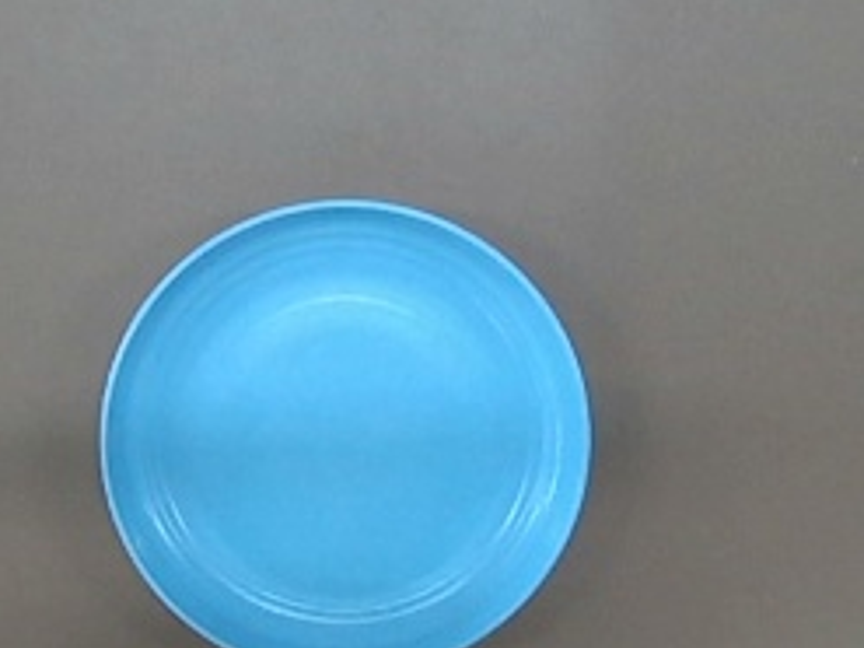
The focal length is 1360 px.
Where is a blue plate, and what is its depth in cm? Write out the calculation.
Location: (344, 422)
Endpoints: (103, 439), (589, 439)
Apparent size = 589 − 103 = 486 px
True size ≈ 19.6 cm
Depth = focal length × true size / apparent size = 1360 × 19.6 / 486 = 54.8 cm
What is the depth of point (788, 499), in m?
0.58
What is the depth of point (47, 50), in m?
0.54
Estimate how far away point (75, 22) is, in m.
0.54
